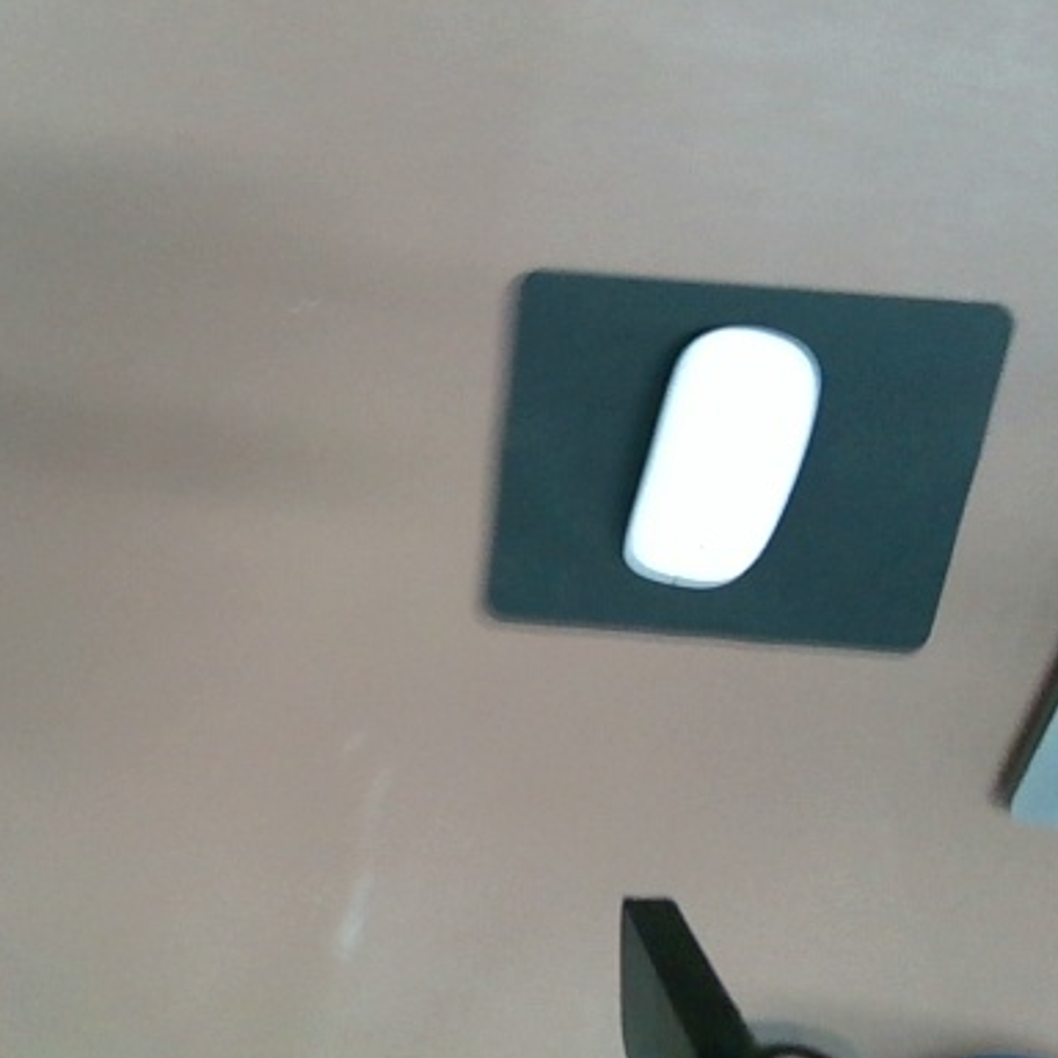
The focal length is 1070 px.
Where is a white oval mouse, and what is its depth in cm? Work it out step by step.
Position in the image: (745, 387)
Edge pixels: (689, 584), (762, 327)
Size in the image = √((762 − 689)² + (584 − 327)²) = 267 px
Physical size ≈ 11.5 cm
Depth = focal length × physical size ÷ size in the image = 1070 × 11.5 ÷ 267 = 46.1 cm
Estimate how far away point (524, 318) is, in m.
0.45
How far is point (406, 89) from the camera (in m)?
0.42
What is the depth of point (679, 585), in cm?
48.5
